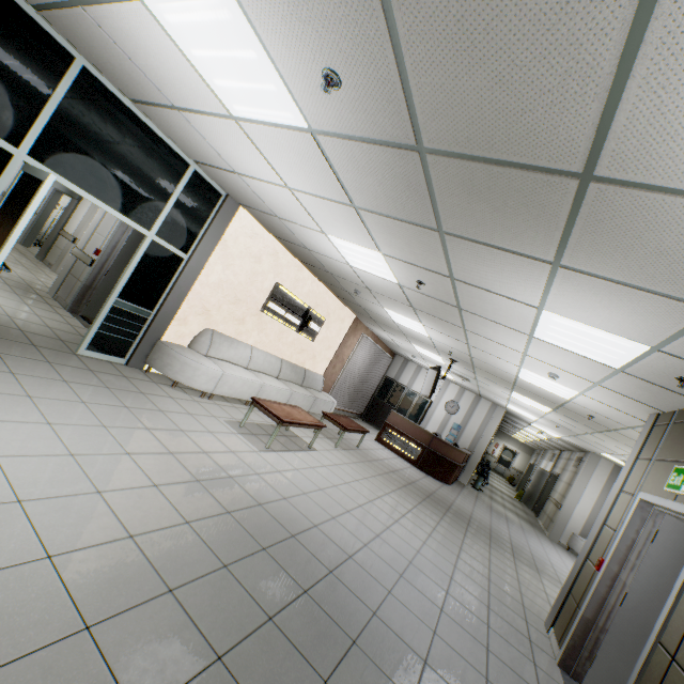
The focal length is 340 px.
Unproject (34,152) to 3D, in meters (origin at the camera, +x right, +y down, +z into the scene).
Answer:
(-3.39, -2.10, 3.78)

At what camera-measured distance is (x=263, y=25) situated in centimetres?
203

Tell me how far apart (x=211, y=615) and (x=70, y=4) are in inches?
194

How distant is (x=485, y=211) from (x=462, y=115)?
2.72 feet

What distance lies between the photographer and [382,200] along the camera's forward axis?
10.6 ft

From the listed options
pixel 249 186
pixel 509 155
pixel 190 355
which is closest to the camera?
pixel 509 155

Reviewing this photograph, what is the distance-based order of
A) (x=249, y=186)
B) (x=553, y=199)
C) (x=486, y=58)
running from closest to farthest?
(x=486, y=58), (x=553, y=199), (x=249, y=186)

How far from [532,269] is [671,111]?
1677mm

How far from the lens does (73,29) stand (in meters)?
3.28

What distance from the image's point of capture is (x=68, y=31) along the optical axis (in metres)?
3.37

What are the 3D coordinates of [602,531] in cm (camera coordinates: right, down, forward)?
(343, 250, 451)

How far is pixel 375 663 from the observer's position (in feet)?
8.13

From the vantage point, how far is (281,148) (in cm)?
330

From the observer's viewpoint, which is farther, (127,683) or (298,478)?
(298,478)

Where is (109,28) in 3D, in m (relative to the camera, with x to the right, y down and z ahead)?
(-1.99, -2.69, 2.93)

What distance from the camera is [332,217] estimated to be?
427cm

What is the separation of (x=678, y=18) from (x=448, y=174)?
1.34 meters

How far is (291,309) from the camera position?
8258mm

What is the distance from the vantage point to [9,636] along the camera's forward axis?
1514 millimetres

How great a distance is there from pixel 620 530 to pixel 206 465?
485 centimetres

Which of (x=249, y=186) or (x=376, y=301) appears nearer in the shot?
(x=249, y=186)

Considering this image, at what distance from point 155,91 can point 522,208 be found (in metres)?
3.84

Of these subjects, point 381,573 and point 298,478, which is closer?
point 381,573
